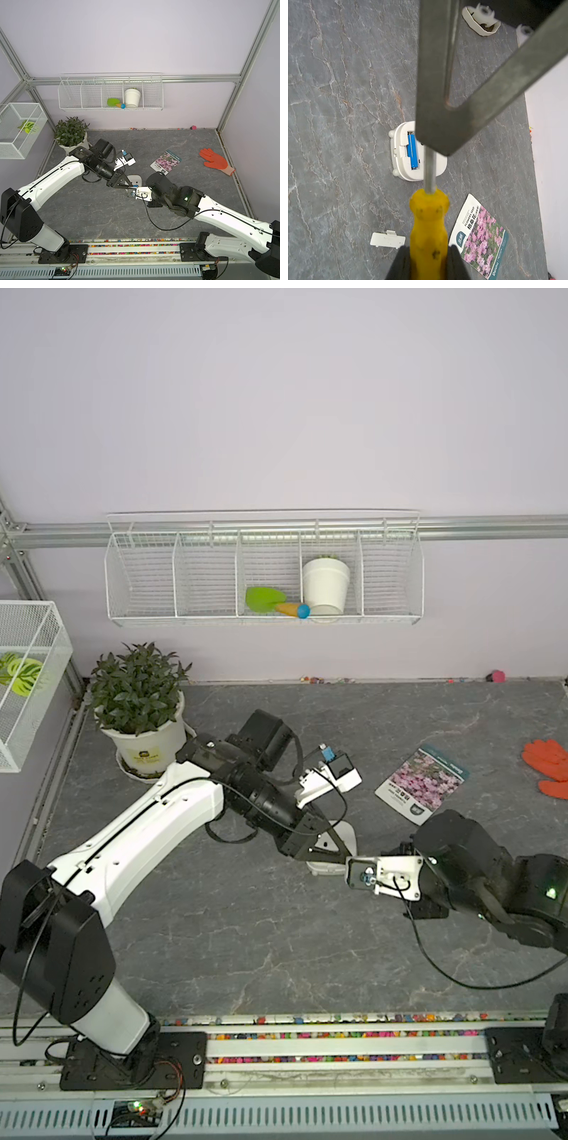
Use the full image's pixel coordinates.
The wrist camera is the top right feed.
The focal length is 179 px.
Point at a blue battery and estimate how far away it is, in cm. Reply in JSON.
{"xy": [413, 152], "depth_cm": 27.9}
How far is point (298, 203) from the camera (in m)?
0.223
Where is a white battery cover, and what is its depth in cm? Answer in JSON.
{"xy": [386, 240], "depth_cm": 28.0}
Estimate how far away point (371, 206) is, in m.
0.273
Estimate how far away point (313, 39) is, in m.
0.249
